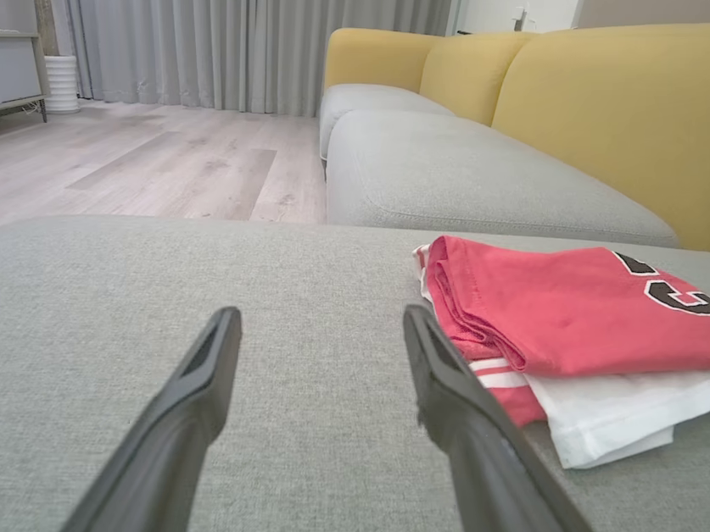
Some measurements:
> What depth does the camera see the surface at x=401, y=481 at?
0.18 metres.
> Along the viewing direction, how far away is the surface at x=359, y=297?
0.30 metres.
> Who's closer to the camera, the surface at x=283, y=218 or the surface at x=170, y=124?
The surface at x=283, y=218.
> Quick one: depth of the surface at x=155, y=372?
0.21 metres.
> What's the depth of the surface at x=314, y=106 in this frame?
3.53 metres.
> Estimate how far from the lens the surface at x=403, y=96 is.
2.08 metres.
